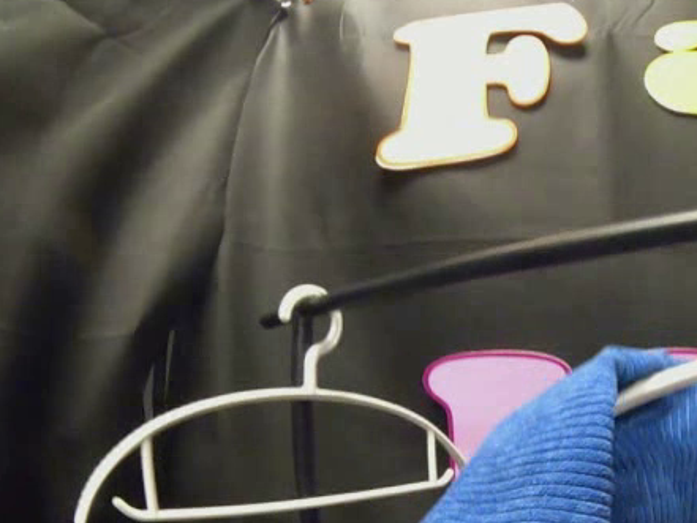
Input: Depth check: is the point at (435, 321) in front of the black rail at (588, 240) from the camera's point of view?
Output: Nope
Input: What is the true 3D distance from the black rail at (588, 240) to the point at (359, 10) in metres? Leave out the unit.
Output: 0.707
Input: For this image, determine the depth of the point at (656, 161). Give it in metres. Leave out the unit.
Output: 0.502
